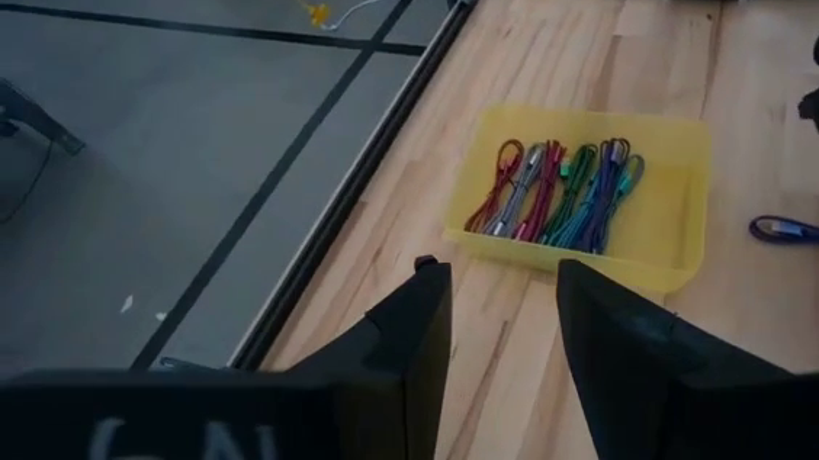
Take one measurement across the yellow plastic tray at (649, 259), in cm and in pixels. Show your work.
Physical size ≈ 27.1 cm
Opposite edges: (456, 181), (706, 211)
Size in the image = √((706 − 456)² + (211 − 181)²) = 252 px
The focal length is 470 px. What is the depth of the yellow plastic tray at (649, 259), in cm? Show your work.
Depth = focal length × physical size ÷ size in the image = 470 × 27.1 ÷ 252 = 50.5 cm
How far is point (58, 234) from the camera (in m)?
2.072
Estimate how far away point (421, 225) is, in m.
0.585
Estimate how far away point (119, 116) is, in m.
2.517
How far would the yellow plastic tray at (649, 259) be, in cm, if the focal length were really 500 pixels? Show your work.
Depth = focal length × physical size ÷ size in the image = 500 × 27.1 ÷ 252 = 53.8 cm
